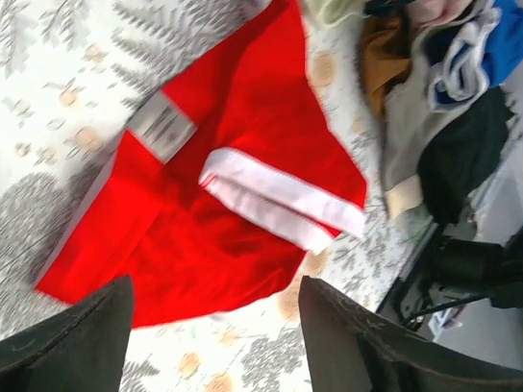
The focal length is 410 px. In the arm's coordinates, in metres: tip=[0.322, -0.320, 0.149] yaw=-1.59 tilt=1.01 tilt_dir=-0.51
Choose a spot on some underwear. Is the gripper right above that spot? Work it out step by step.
Underwear: at (226, 192)
Where the gripper would land: (100, 260)
Offset right in the image ~ 0.078 m
Offset up in the image ~ 0.043 m
Image right, in the arm's axes = (cos(yaw), sin(yaw)) = (cos(-1.59), sin(-1.59)) = (-0.019, -1.000)
Image up, in the arm's axes = (-sin(yaw), cos(yaw)) = (1.000, -0.019)
Move = offset right * image right + offset up * image up = 0.078 * (-0.019, -1.000) + 0.043 * (1.000, -0.019) = (0.042, -0.079) m
New position = tip + move = (0.322, -0.320) + (0.042, -0.079) = (0.364, -0.399) m
Length of the move = sqrt(0.042**2 + (-0.079)**2) = 0.089 m
Lined up (within 0.02 m)? 0.089 >= 0.02, so no
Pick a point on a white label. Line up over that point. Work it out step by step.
White label: at (161, 127)
Where the gripper would land: (100, 260)
Offset right in the image ~ 0.044 m
Offset up in the image ~ 0.085 m
Image right, in the arm's axes = (cos(yaw), sin(yaw)) = (cos(-1.59), sin(-1.59)) = (-0.019, -1.000)
Image up, in the arm's axes = (-sin(yaw), cos(yaw)) = (1.000, -0.019)
Move = offset right * image right + offset up * image up = 0.044 * (-0.019, -1.000) + 0.085 * (1.000, -0.019) = (0.084, -0.046) m
New position = tip + move = (0.322, -0.320) + (0.084, -0.046) = (0.406, -0.366) m
Length of the move = sqrt(0.084**2 + (-0.046)**2) = 0.096 m
Lined up before the move (within 0.02 m)? 0.096 >= 0.02, so no
